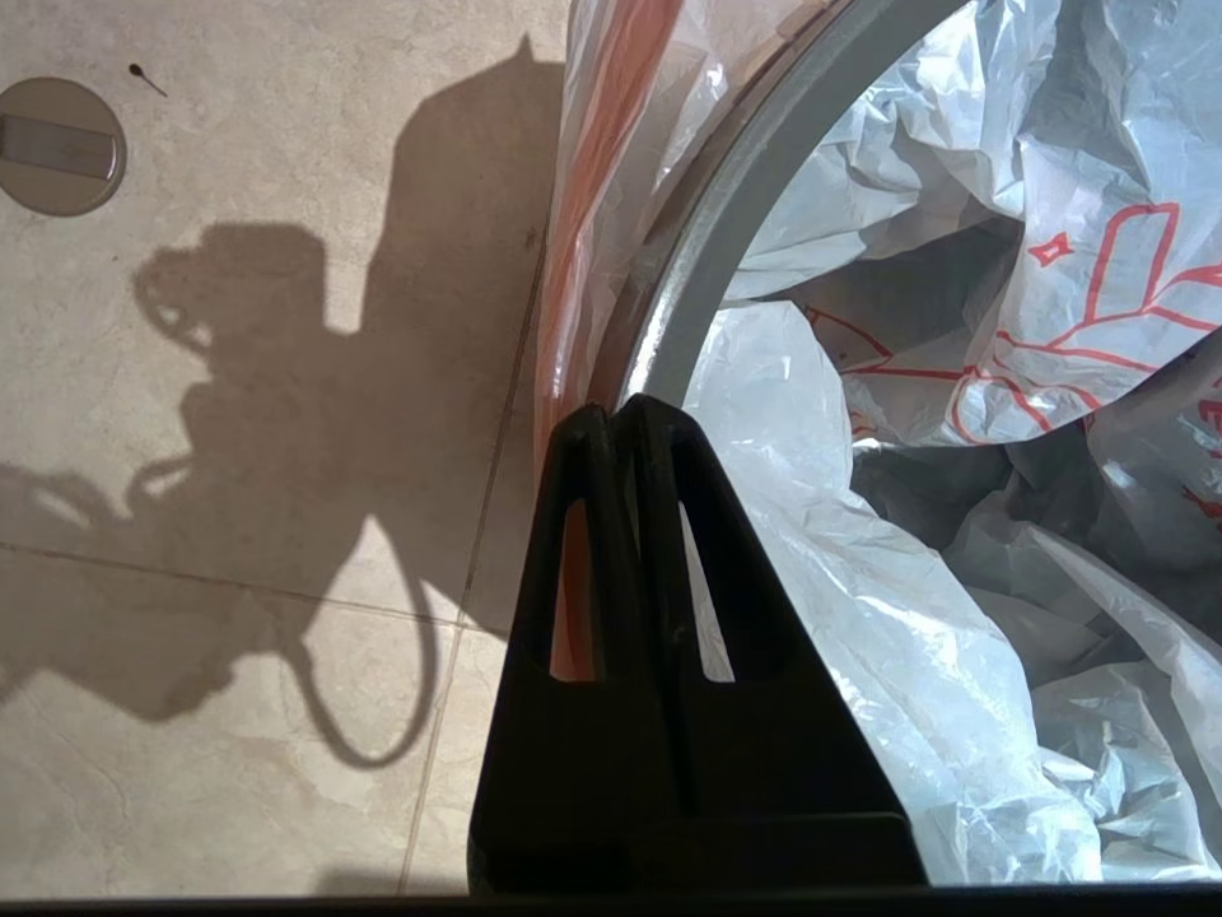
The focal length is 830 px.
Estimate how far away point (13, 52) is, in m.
0.350
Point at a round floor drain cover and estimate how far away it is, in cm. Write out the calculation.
Position in the image: (52, 131)
Endpoints: (54, 78), (54, 214)
Size in the image = 214 - 78 = 136 px
Physical size ~ 5.7 cm
Distance from the camera = focal length * physical size / size in the image = 830 * 5.7 / 136 = 34.8 cm
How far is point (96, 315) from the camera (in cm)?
37.0
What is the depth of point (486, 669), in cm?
42.1
